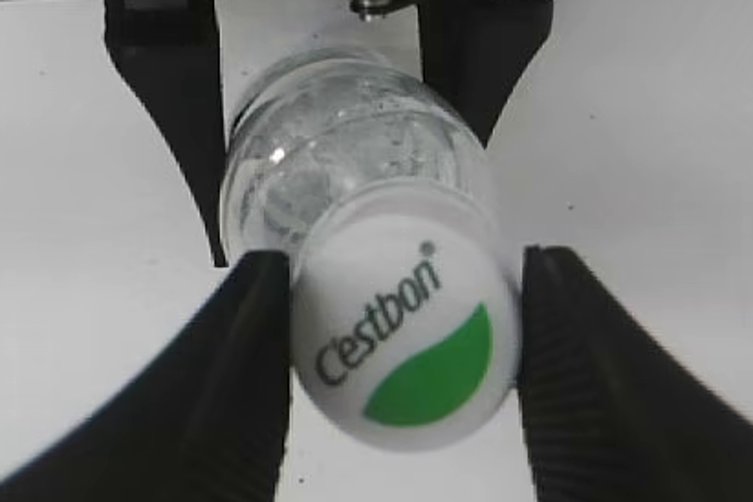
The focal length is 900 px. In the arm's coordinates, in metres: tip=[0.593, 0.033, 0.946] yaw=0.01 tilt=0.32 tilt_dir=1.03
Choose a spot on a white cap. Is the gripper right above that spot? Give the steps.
White cap: pixel (409, 354)
Going straight down, the gripper lands at: (409, 319)
Offset right in the image: about -0.002 m
Offset up in the image: about -0.002 m
Image right, in the arm's axes = (cos(yaw), sin(yaw)) = (cos(0.01), sin(0.01)) = (1.000, 0.010)
Image up, in the arm's axes = (-sin(yaw), cos(yaw)) = (-0.010, 1.000)
Move = offset right * image right + offset up * image up = -0.002 * (1.000, 0.010) + (-0.002) * (-0.010, 1.000) = (-0.002, -0.002) m
New position = tip + move = (0.593, 0.033) + (-0.002, -0.002) = (0.591, 0.031) m
Length of the move = sqrt((-0.002)^2 + (-0.002)^2) = 0.003 m
Lined up (within 0.02 m)? 0.003 < 0.02, so yes
